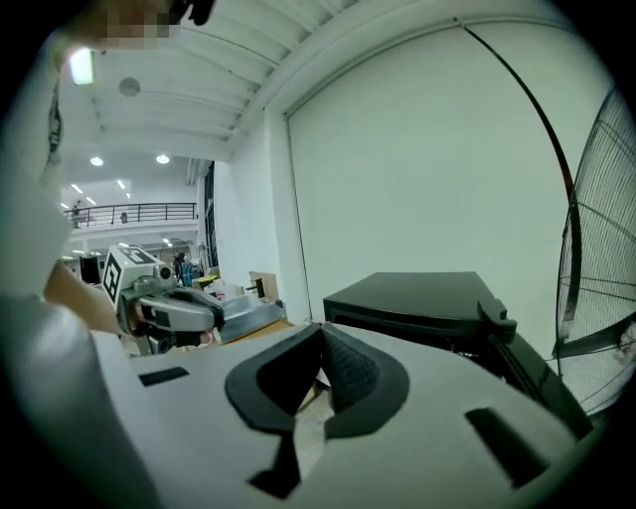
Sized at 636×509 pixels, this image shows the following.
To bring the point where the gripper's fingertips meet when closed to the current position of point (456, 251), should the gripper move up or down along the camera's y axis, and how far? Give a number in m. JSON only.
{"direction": "up", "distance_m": 0.053}

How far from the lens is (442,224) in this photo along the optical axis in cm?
59.6

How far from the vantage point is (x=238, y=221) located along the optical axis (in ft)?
5.76

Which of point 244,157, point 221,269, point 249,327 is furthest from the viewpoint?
point 221,269

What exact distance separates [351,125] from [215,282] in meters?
3.04

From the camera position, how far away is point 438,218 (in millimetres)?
606

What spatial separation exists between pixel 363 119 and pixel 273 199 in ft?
2.90

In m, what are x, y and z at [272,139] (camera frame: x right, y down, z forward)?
(-0.420, -1.023, 1.161)

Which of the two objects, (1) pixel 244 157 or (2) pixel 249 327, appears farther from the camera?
(1) pixel 244 157

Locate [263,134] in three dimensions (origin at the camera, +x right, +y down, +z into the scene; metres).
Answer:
(-0.537, -1.141, 1.206)

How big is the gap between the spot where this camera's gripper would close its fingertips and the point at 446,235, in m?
0.80

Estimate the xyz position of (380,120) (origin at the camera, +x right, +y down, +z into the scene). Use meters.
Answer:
(0.376, -0.798, 0.709)

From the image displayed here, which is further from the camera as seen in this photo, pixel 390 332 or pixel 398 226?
pixel 398 226

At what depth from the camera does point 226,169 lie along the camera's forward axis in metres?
2.04

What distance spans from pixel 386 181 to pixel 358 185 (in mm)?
181

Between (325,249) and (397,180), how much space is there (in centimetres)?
67.8

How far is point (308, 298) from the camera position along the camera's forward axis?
135.1 cm

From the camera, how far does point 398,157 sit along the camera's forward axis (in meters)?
0.69

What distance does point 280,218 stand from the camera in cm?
120.6

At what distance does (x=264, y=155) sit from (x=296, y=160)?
301mm

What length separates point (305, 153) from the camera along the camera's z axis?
1.16m

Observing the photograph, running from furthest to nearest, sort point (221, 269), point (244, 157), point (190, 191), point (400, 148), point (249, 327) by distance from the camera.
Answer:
point (190, 191)
point (221, 269)
point (244, 157)
point (249, 327)
point (400, 148)

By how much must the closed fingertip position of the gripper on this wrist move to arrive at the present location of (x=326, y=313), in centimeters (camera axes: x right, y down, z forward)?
(2.8, 11.3, 27.3)

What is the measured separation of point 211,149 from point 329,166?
1.99 metres

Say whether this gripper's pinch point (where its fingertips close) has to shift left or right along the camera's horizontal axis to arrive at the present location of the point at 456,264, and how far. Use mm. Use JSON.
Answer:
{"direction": "right", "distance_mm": 665}

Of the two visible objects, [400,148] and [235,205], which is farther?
[235,205]

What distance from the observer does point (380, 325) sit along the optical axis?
280 millimetres
